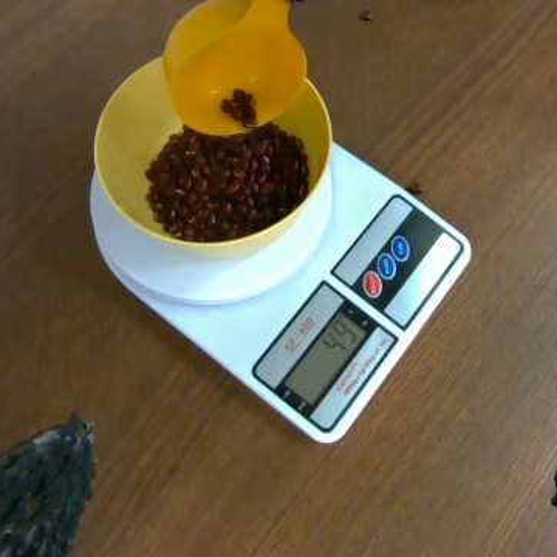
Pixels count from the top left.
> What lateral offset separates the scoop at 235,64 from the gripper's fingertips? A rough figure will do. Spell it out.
Left forty-two millimetres.
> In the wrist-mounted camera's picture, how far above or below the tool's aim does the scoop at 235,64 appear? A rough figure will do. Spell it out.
Up sixty millimetres.
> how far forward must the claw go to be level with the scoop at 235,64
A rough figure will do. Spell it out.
One hundred sixty-eight millimetres.
